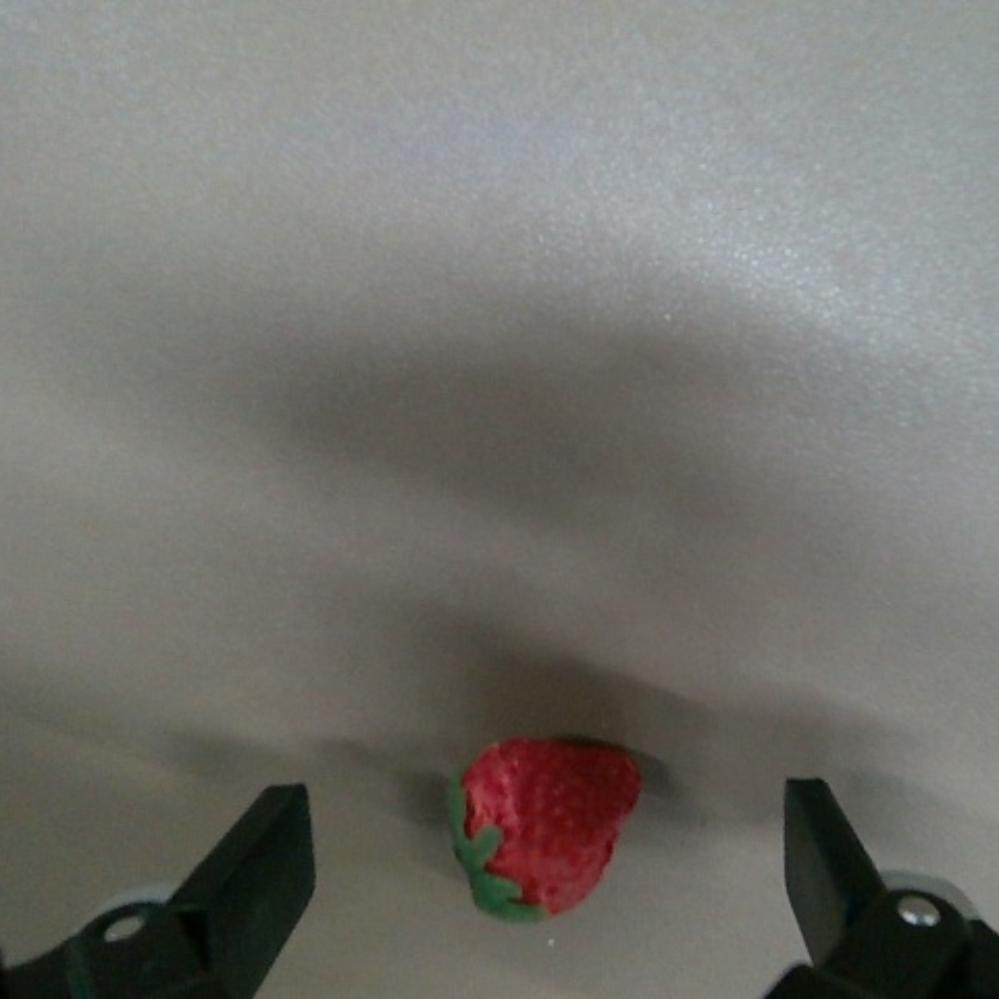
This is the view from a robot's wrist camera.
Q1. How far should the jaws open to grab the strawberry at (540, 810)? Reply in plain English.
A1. Close to 1.2 in.

